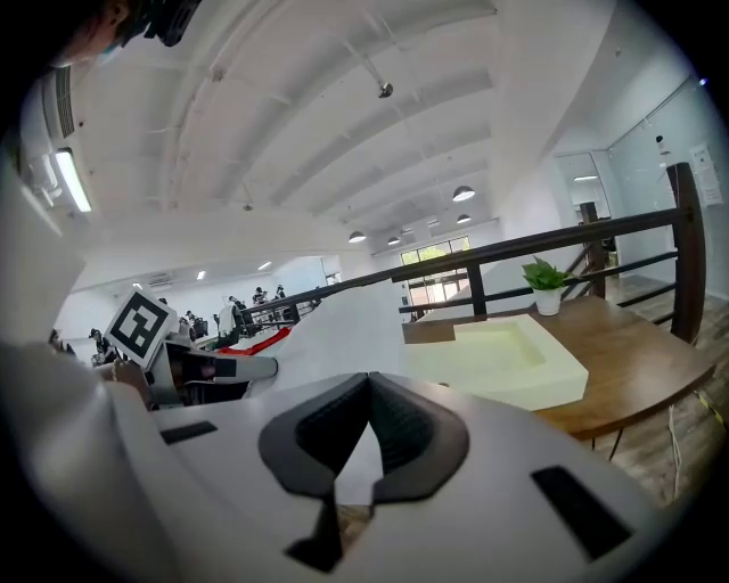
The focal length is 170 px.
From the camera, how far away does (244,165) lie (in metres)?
2.377

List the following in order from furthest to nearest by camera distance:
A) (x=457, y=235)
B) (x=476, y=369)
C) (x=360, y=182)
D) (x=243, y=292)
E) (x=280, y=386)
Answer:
(x=457, y=235) → (x=243, y=292) → (x=360, y=182) → (x=476, y=369) → (x=280, y=386)

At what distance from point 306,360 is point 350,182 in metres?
4.607

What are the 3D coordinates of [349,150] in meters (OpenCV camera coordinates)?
(-0.367, -2.732, 2.838)

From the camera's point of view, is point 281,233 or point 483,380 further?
point 281,233

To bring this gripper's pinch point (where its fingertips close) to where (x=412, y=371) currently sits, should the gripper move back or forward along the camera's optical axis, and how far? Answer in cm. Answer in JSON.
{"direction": "forward", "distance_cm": 32.3}

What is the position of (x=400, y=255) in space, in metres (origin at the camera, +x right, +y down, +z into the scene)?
(1.206, -1.276, 6.259)

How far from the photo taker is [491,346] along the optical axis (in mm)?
413

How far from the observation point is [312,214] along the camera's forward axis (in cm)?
488.0

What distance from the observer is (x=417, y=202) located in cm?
507.2

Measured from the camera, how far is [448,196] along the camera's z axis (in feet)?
16.125

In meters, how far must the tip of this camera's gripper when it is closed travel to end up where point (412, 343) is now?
0.546

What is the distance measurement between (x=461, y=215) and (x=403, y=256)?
2.515 meters

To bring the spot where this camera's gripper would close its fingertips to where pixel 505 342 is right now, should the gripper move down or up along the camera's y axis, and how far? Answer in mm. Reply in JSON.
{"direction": "down", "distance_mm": 96}

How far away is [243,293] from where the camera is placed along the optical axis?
15.710 ft

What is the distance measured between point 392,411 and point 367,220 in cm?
623.0

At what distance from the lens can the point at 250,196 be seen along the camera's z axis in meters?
3.253

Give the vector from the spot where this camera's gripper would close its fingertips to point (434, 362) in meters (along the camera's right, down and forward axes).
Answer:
(0.192, 0.149, 0.335)

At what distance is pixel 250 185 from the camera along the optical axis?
114.74 inches

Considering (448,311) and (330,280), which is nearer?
(448,311)

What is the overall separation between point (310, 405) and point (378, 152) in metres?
4.186

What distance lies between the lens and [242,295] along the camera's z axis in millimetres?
4763

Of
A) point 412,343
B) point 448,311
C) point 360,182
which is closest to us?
point 412,343

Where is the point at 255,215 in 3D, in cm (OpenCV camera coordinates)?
(-285.2, -189.2, 374.5)

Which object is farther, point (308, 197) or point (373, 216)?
point (373, 216)

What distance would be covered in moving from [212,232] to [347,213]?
12.442 feet

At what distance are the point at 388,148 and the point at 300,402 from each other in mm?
4200
